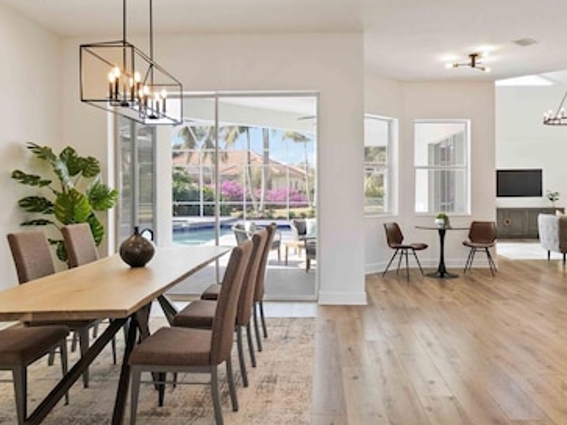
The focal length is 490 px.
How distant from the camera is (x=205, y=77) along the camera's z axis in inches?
212

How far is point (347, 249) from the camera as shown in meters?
5.27

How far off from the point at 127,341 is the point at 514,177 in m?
11.9

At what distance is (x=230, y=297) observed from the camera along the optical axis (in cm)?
248

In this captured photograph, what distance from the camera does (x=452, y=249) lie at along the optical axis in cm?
784

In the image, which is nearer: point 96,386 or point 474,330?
point 96,386

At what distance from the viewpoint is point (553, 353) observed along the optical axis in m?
3.64

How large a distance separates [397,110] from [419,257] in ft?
7.85

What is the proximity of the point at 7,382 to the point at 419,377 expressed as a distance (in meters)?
2.62

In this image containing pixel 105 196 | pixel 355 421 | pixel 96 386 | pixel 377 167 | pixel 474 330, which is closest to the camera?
pixel 355 421

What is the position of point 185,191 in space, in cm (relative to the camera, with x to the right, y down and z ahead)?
(-116, -25, 590)

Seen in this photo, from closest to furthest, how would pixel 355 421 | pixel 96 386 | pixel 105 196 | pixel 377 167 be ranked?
pixel 355 421 < pixel 96 386 < pixel 105 196 < pixel 377 167

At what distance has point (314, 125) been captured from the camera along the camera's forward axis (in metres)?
5.37

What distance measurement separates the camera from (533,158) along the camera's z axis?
12298 millimetres

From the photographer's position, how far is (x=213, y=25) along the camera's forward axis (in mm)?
5041

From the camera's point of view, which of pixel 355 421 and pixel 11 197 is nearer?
pixel 355 421

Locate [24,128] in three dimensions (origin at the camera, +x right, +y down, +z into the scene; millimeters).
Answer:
(-2535, -826, 4948)

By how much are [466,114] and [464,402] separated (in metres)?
5.88

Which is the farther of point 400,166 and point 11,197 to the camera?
point 400,166

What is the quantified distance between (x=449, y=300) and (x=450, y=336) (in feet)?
4.70

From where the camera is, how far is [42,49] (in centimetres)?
525

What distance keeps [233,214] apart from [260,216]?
1.01ft

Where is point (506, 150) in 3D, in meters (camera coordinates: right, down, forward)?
(5.85, -1.61, 12.42)
